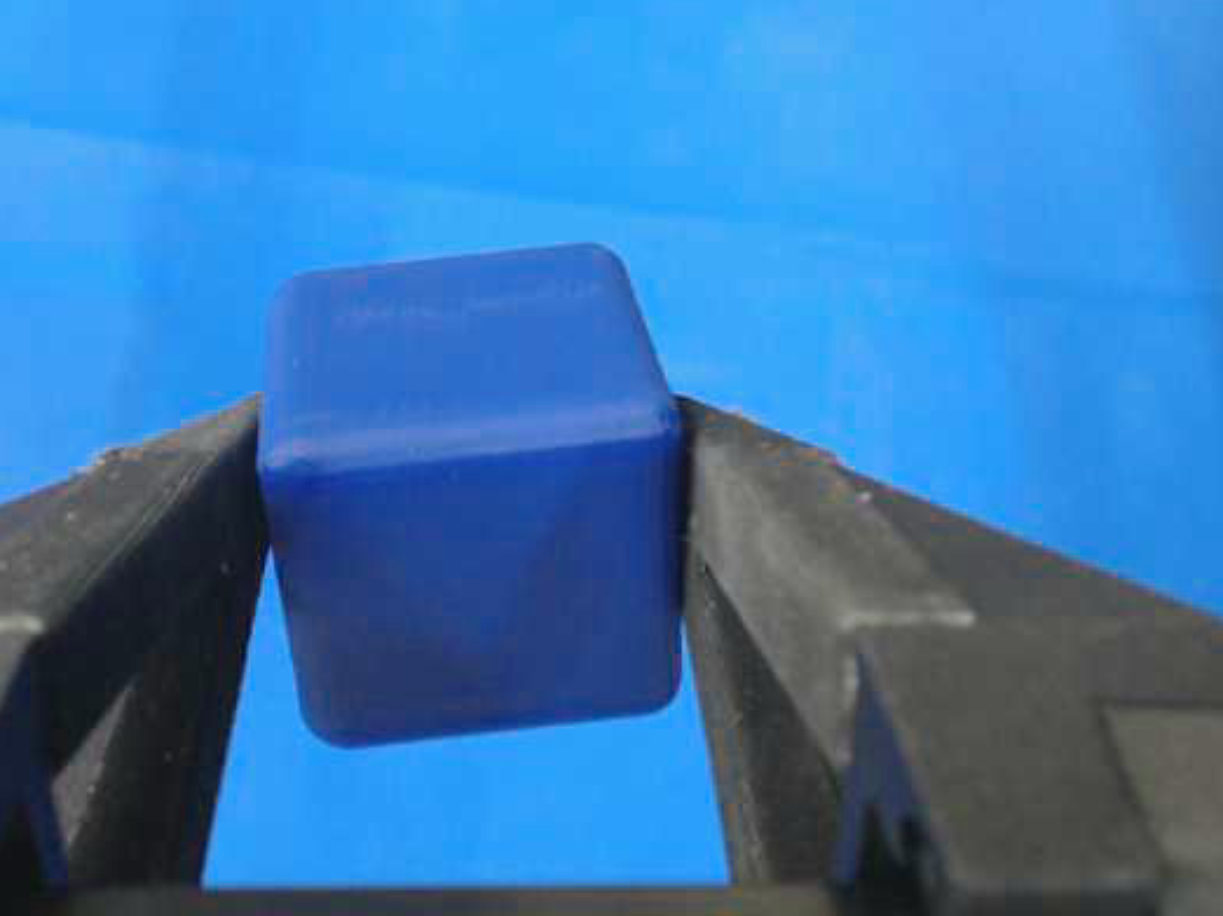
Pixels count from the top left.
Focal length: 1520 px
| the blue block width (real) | 4cm |
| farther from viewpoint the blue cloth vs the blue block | the blue cloth |
